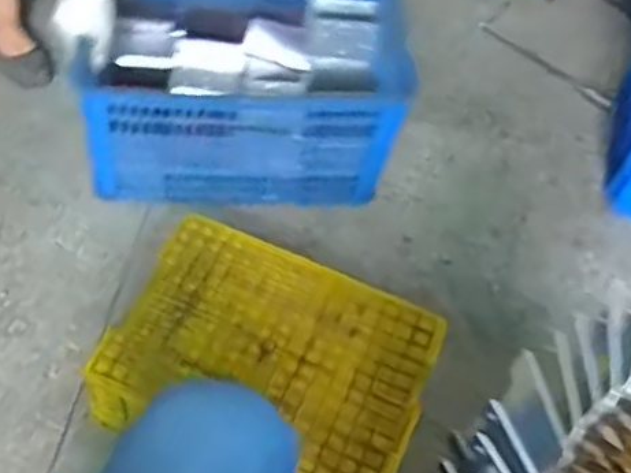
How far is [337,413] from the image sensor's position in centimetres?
92.6

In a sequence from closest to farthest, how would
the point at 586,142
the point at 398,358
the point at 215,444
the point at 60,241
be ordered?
the point at 215,444 < the point at 398,358 < the point at 60,241 < the point at 586,142

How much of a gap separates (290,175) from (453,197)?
0.857 feet

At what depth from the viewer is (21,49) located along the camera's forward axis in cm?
128.4

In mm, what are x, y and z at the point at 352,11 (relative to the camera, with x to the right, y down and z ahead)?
(50, -339, 1205)

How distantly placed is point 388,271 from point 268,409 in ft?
2.143

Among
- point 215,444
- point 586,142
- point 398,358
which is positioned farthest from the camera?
point 586,142

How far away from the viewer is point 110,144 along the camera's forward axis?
1101 mm

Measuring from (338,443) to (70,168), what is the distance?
0.653m

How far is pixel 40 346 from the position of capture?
105.9 centimetres

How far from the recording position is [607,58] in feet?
4.702

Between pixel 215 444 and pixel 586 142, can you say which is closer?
pixel 215 444

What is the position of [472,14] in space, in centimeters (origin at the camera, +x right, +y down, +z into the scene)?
(27.2, -39.5, 145.0)

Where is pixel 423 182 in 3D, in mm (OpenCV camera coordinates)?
(166, -86, 1285)

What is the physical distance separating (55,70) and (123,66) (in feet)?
0.573

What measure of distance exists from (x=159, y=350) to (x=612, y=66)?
3.090ft

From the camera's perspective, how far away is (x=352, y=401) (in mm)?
948

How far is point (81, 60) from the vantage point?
40.51 inches

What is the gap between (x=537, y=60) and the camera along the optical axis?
1378mm

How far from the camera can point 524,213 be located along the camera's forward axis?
127.8cm

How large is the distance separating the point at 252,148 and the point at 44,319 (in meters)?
0.389
